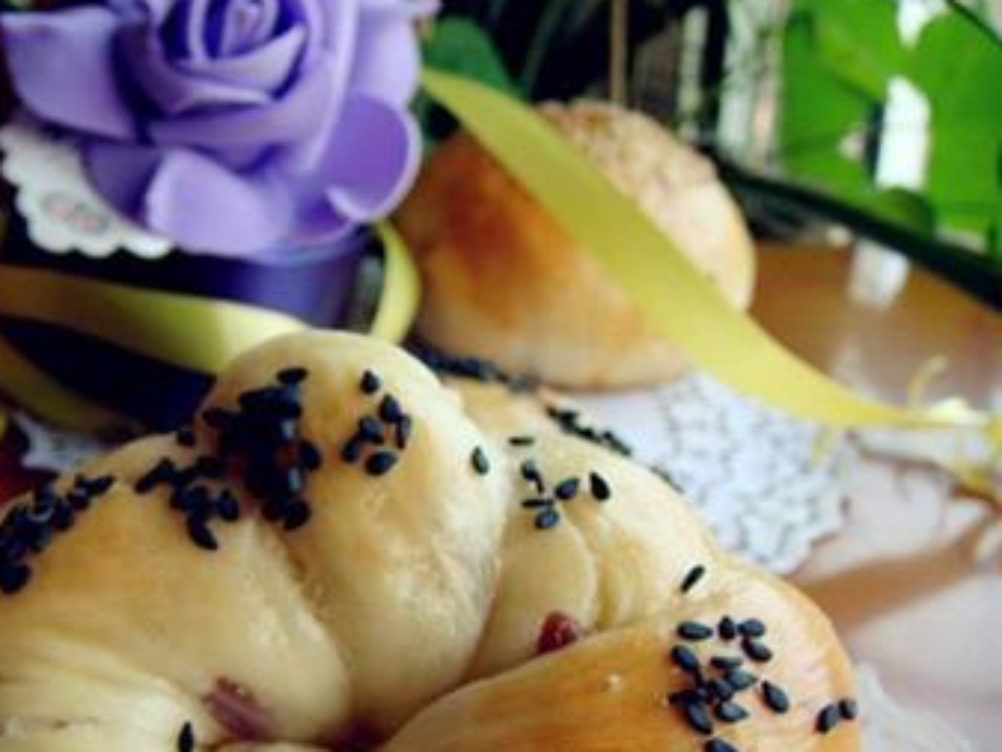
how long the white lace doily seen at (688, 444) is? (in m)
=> 0.152 meters
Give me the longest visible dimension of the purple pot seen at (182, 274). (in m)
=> 0.062 meters
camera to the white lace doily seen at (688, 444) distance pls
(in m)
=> 0.464 meters
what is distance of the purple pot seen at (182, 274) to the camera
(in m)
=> 0.434 meters
